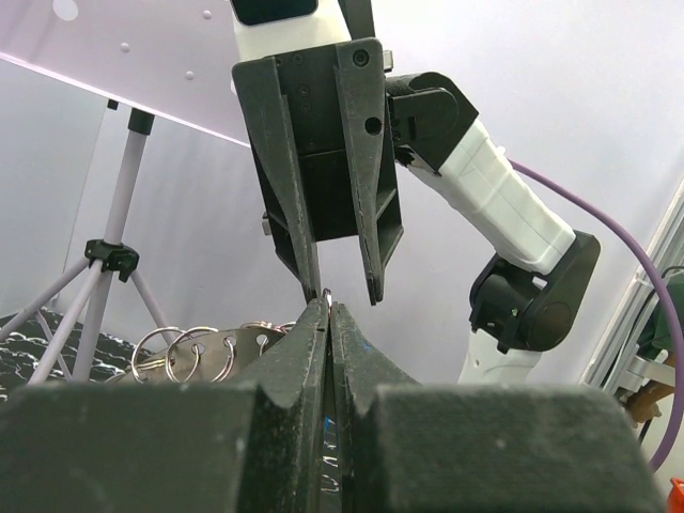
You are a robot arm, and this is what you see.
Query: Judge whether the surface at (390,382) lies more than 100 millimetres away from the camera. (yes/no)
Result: No.
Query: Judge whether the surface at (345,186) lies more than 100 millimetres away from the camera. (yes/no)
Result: Yes.
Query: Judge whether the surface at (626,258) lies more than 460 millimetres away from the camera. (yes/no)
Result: Yes.
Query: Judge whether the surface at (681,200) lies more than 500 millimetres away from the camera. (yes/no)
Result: Yes.
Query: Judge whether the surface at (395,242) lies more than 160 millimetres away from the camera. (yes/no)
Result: Yes.
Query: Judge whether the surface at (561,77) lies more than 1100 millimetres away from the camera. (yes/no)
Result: No.
